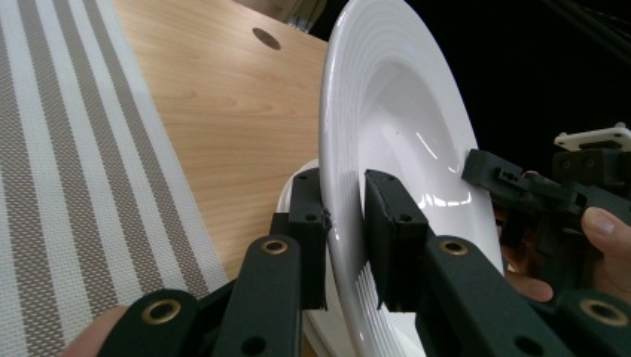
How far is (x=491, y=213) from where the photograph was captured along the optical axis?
234mm

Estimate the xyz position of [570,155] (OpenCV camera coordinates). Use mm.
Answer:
(213, -20, 268)

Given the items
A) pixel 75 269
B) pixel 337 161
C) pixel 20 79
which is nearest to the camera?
pixel 337 161

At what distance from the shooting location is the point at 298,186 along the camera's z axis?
3.65 inches

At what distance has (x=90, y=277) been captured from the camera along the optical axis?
0.156m

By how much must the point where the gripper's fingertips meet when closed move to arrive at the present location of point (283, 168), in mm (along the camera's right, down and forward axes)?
(-40, -17, 192)

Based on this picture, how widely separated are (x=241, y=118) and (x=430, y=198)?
7.65 inches

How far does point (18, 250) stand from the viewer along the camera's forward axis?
14.5cm

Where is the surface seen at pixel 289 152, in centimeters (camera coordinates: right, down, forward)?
(-2.7, -2.7, 33.0)

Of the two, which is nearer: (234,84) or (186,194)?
(186,194)

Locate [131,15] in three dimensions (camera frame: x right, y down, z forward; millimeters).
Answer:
(-179, -159, 312)

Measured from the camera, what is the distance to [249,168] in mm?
276

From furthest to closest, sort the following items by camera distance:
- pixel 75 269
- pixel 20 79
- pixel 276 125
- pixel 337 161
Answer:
1. pixel 276 125
2. pixel 20 79
3. pixel 75 269
4. pixel 337 161

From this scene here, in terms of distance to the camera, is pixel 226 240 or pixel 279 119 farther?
pixel 279 119

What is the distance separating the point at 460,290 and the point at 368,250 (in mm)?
38

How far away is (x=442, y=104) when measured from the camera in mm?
210

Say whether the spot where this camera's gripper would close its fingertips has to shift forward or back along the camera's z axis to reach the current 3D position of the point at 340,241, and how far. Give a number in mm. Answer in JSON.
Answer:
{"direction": "back", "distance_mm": 31}

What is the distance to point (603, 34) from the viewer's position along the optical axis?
97.0 cm

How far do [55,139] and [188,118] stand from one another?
9.8 centimetres

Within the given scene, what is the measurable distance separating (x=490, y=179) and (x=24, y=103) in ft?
0.981

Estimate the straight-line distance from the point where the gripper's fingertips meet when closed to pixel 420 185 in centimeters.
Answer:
11.3

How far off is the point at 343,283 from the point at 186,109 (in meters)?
0.242

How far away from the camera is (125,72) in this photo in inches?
10.13

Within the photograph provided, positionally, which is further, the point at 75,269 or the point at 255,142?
the point at 255,142

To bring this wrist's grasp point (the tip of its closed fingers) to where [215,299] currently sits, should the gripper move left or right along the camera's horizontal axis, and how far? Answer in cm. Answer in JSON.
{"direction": "left", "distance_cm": 3.0}

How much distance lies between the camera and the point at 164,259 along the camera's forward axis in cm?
18.3

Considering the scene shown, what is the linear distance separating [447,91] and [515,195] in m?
0.088
